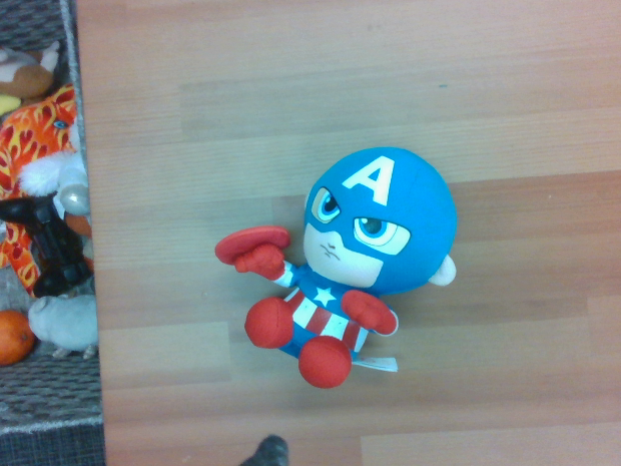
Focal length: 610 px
Q1. How far away from the viewer does the spot at pixel (443, 307) sit? Tell me briefly.
A1. 42.4 centimeters, roughly.

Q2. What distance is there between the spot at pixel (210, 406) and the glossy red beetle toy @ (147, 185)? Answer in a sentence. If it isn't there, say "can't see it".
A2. can't see it

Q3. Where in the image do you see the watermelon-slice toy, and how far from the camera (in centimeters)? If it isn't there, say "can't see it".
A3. can't see it

Q4. Locate the basket and estimate the distance from the camera (centimeters). If it isn't there, say "can't see it".
A4. (31, 412), 64.1 centimeters

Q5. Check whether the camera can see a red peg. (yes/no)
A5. No

Q6. closer one? the stuffed toy @ (365, 253) / the spot at pixel (106, 249)
Tell me briefly. If it isn't there, say "can't see it".
A6. Should be the stuffed toy @ (365, 253).

